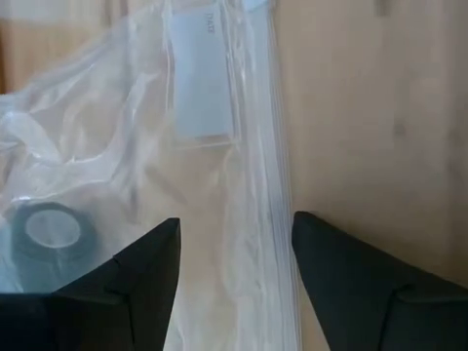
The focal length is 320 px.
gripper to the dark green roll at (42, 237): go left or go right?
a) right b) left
b
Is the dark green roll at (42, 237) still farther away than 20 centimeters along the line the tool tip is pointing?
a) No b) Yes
a
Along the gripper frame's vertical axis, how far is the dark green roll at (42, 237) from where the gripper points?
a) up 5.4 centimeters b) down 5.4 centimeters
b
